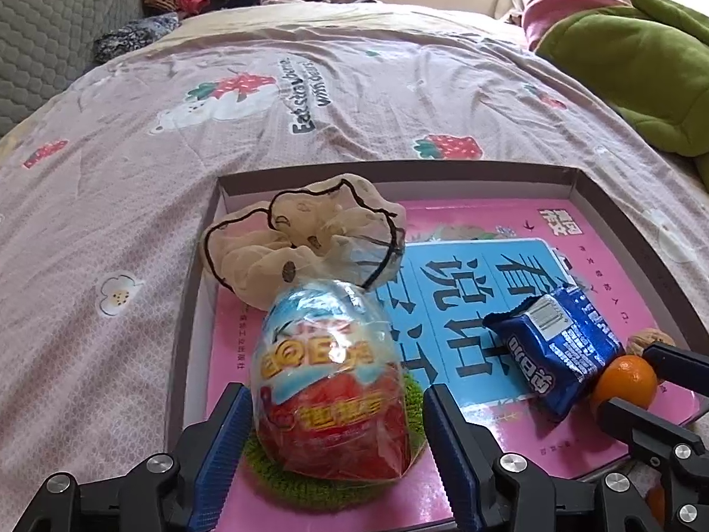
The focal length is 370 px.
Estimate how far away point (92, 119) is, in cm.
38.5
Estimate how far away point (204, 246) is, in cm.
19.3
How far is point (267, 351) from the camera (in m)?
0.118
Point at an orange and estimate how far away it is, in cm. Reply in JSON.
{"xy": [627, 382], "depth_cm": 13.0}
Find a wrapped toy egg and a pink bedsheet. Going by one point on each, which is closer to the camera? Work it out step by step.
Wrapped toy egg: pixel (331, 382), depth ≈ 11.0 cm
Pink bedsheet: pixel (48, 304), depth ≈ 19.3 cm
Depths: 11.0 < 19.3
Closer: wrapped toy egg
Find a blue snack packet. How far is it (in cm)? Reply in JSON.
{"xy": [555, 349], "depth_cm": 15.4}
